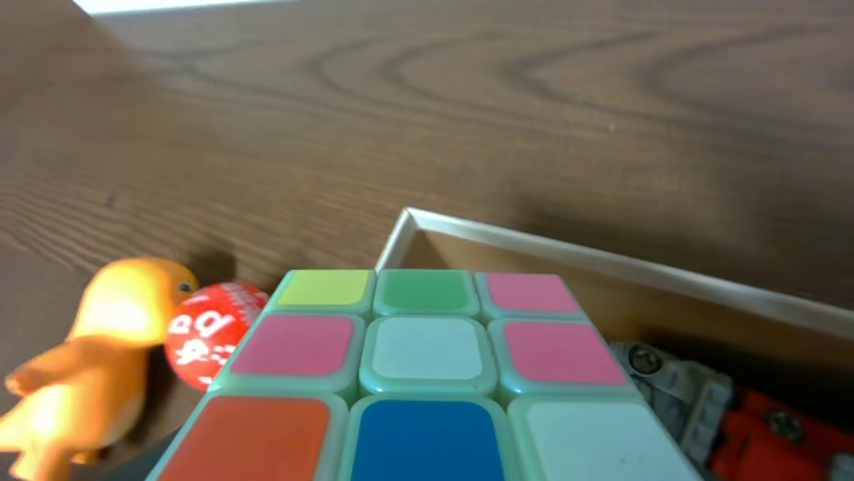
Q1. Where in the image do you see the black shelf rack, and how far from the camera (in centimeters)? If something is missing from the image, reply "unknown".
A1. unknown

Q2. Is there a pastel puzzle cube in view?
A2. yes

